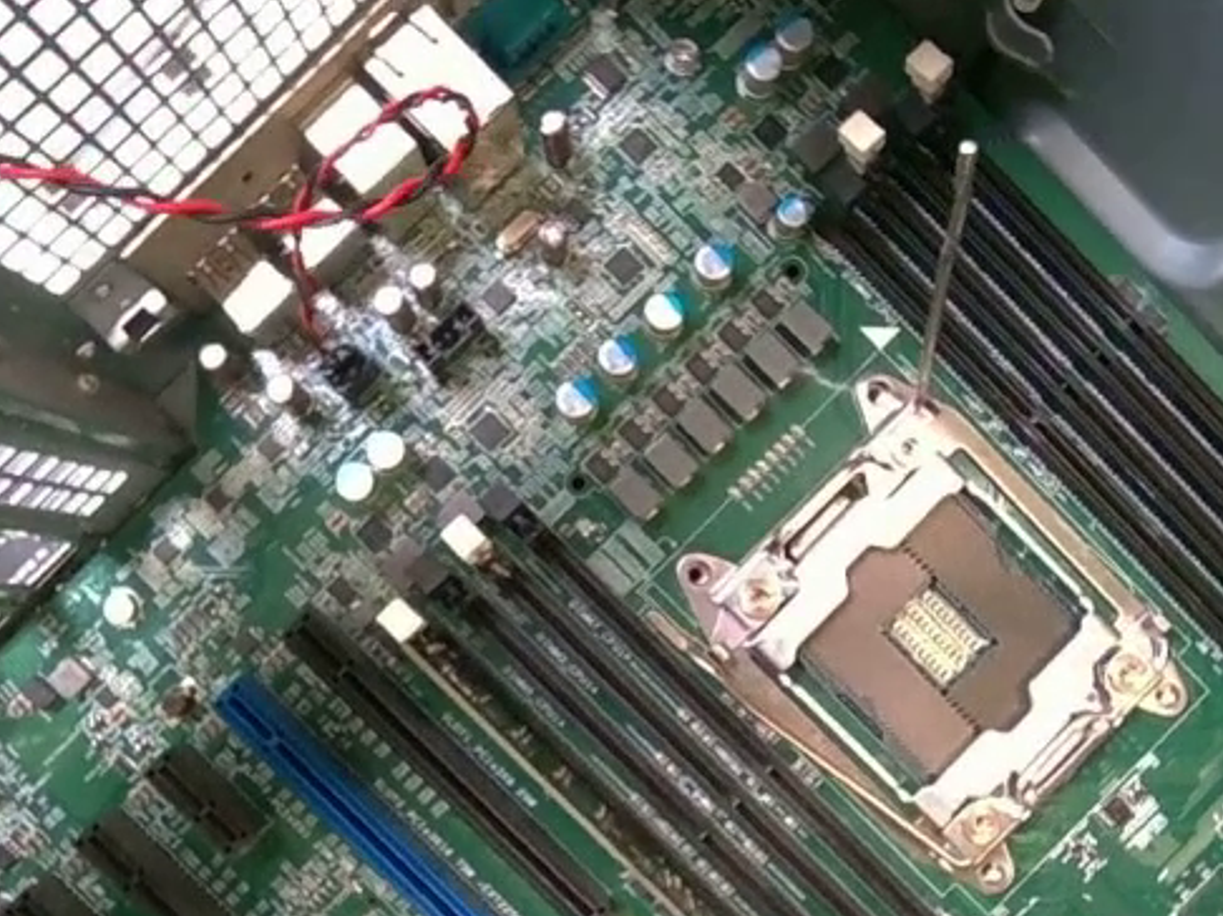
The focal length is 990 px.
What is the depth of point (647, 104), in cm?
21.6
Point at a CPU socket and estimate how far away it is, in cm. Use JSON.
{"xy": [927, 627], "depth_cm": 21.9}
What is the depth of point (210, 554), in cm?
21.4
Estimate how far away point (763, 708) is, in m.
0.218
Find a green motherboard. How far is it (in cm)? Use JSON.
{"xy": [1206, 859], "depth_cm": 22.3}
